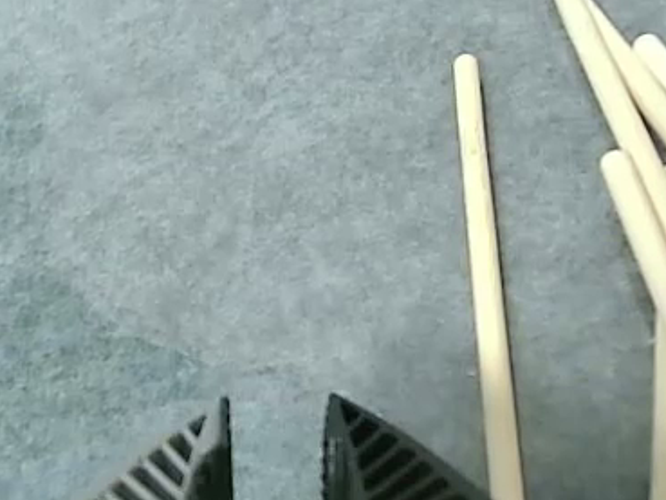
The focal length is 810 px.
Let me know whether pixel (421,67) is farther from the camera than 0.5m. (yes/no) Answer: No
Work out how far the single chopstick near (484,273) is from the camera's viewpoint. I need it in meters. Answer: Around 0.168m
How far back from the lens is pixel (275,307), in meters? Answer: Around 0.184m
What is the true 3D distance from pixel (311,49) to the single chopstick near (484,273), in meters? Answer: Around 0.083m
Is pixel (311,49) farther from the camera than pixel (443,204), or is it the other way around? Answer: Pixel (311,49)
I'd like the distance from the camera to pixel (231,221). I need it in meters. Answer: Around 0.200m
